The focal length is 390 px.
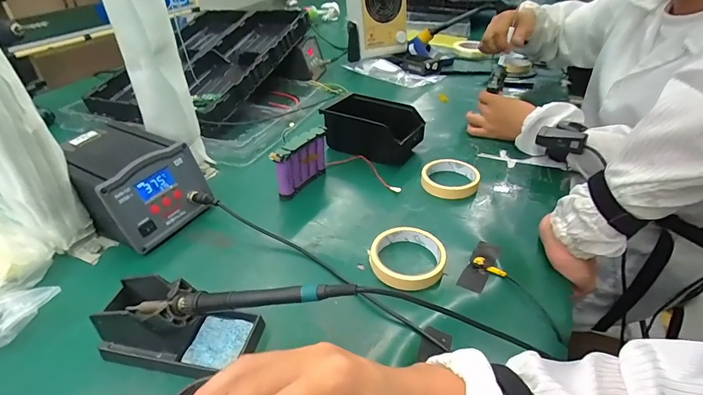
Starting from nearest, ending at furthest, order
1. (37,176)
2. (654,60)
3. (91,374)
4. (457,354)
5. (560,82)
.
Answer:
1. (457,354)
2. (91,374)
3. (37,176)
4. (654,60)
5. (560,82)

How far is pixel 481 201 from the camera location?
59.1 cm

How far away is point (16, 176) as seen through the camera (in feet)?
1.424

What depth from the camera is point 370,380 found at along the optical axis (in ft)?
0.742

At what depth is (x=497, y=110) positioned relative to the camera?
0.720 meters

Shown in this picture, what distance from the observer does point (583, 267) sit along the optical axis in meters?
0.442

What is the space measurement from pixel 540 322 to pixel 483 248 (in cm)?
11.3

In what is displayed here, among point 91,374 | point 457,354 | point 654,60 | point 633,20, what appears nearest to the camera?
point 457,354

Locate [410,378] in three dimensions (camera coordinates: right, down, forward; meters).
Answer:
(0.040, 0.122, 0.262)

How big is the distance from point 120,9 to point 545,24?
839 millimetres

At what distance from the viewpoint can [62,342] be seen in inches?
16.12

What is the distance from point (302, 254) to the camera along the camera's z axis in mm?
498

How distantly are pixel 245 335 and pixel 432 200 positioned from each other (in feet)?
1.096

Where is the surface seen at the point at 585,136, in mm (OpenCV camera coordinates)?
(365, -96, 603)

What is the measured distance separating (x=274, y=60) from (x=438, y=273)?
0.663 m

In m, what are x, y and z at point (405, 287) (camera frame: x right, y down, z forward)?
(0.062, 0.103, 0.446)

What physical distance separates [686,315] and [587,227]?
71.0 centimetres

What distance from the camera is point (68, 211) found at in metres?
0.492

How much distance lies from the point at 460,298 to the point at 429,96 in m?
0.648

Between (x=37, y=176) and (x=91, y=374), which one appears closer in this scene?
(x=91, y=374)

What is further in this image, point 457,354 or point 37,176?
point 37,176

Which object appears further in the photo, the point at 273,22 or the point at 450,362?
the point at 273,22

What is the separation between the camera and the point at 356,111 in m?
0.759
